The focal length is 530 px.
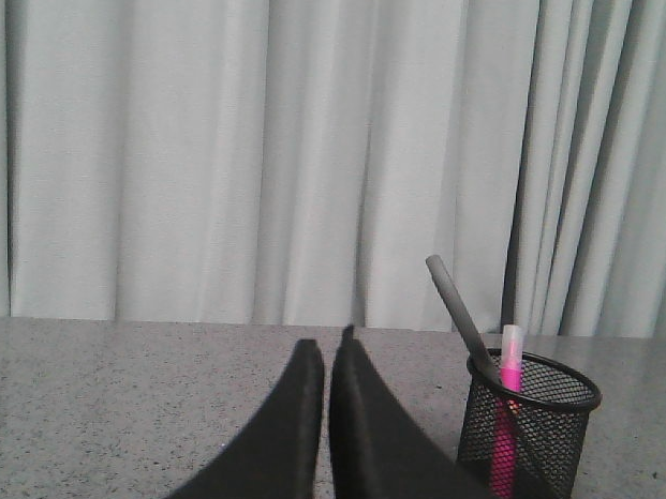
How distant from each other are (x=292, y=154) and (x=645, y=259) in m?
0.582

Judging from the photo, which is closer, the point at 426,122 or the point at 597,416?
the point at 597,416

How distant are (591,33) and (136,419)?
745 millimetres

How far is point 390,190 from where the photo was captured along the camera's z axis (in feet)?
2.224

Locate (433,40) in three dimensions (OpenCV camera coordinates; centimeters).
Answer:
(12.4, -25.8, 64.3)

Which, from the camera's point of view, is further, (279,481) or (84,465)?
(84,465)

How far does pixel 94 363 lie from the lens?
1.649 ft

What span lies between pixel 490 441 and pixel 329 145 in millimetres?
389

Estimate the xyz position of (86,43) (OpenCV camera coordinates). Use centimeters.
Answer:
(-25.1, -21.0, 53.4)

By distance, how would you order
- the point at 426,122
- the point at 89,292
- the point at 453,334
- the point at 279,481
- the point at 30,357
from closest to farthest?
the point at 279,481 → the point at 30,357 → the point at 89,292 → the point at 426,122 → the point at 453,334

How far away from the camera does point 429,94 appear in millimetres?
657

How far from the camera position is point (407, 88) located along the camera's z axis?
2.137 ft

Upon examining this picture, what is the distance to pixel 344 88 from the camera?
2.083 feet

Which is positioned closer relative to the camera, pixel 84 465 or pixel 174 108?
pixel 84 465

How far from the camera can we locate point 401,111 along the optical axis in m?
0.658

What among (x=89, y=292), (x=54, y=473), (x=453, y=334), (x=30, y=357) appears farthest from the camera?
(x=453, y=334)

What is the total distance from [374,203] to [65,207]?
361 mm

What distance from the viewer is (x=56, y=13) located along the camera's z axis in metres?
0.512

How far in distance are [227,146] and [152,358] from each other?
237 mm

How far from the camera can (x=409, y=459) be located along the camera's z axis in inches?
2.83

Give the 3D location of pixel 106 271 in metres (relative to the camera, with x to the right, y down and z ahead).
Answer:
(-0.253, 0.024, 0.596)

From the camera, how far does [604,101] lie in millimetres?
759

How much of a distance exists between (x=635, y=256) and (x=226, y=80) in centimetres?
67.2
